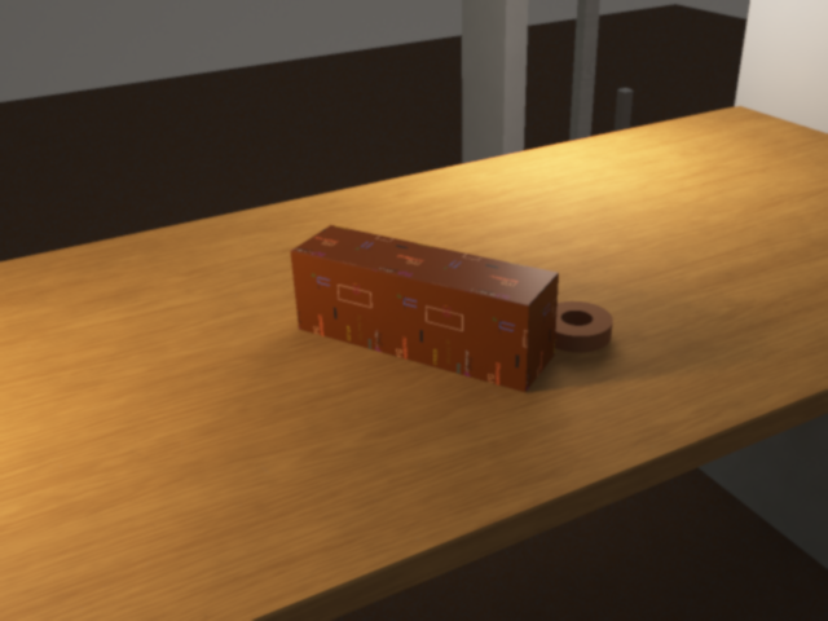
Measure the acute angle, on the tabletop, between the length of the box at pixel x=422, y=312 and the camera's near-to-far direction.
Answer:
About 59°.
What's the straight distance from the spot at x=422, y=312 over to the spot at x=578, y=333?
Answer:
About 6 inches.
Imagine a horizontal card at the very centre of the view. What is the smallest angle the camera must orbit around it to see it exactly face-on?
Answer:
About 61°.
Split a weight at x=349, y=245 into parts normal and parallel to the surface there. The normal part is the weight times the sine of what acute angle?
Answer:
About 90°.
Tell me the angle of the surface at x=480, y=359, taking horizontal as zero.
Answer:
About 90°.
